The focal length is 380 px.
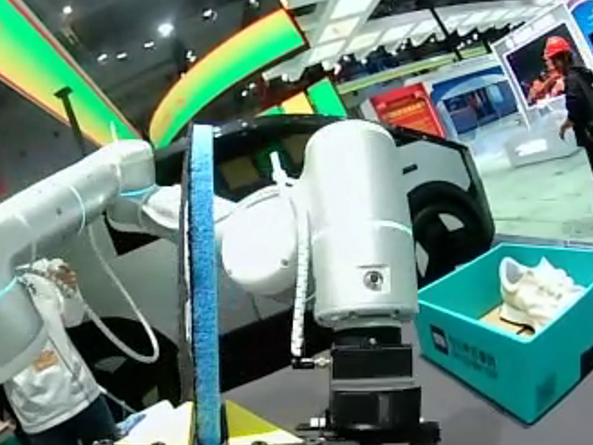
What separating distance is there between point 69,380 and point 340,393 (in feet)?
4.268

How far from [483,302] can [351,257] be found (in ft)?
2.177

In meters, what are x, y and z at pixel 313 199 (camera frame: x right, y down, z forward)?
(0.016, -0.020, 0.344)

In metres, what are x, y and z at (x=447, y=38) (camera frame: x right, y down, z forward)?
(3.576, -4.108, 7.484)

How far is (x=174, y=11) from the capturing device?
5.710 metres

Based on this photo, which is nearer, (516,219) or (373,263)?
(373,263)

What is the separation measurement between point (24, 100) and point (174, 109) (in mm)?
2719

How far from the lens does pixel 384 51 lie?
25.067ft

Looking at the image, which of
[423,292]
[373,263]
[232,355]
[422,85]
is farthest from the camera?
[422,85]

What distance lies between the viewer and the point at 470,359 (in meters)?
0.571

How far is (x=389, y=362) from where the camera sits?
290 mm

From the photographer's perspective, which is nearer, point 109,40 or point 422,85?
point 109,40

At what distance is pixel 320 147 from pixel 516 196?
5456 mm

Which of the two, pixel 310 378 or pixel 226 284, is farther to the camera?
pixel 226 284

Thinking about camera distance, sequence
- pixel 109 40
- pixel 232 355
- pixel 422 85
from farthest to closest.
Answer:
1. pixel 422 85
2. pixel 109 40
3. pixel 232 355

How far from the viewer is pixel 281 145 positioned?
292.8 centimetres

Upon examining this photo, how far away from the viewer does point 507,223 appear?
4042 mm

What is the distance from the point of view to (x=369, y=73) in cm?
754.0

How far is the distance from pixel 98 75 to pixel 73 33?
99.4 cm

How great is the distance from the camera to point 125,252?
8.286 ft

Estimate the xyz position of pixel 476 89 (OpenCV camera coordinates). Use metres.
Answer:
(3.916, -2.826, 7.173)

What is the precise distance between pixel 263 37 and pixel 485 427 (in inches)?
258.56

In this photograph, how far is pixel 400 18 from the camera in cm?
728.9
